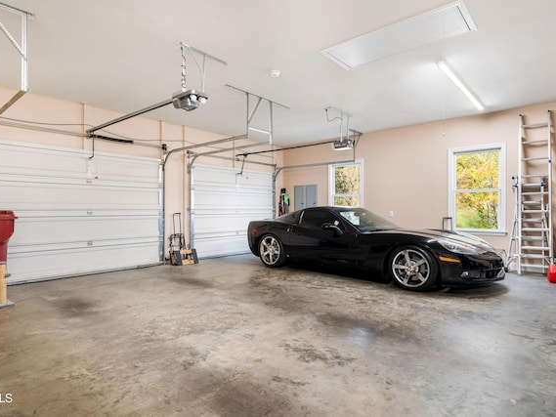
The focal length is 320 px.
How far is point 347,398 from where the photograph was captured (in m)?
1.79

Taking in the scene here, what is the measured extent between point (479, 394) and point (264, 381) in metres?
1.25

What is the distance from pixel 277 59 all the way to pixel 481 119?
4.64 metres

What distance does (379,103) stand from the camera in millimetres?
5595

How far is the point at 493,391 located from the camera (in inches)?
74.0

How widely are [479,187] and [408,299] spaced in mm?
3771

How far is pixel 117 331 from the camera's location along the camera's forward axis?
2.82m

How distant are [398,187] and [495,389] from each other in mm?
5826

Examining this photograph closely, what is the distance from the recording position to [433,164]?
6.83m

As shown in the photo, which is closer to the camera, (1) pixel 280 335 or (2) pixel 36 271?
(1) pixel 280 335

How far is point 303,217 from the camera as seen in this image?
5.68 meters

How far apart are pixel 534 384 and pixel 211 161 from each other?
6994 mm

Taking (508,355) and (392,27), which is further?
(392,27)

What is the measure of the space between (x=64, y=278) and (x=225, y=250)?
11.5 feet

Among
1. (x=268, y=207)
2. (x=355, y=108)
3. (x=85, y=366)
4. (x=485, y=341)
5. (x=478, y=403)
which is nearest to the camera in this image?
(x=478, y=403)

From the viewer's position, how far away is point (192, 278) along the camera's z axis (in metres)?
5.12

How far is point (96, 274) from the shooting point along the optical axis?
18.1ft

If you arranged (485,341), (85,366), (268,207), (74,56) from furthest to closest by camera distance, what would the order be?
(268,207)
(74,56)
(485,341)
(85,366)

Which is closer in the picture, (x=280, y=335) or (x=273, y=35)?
(x=280, y=335)

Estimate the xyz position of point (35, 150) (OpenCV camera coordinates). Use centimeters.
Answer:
(-387, -92, 503)

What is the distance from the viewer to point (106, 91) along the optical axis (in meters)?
4.97

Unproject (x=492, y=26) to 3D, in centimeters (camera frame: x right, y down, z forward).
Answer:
(216, -183, 323)

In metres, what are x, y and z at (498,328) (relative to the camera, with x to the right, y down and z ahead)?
(1.98, 1.08, 2.89)
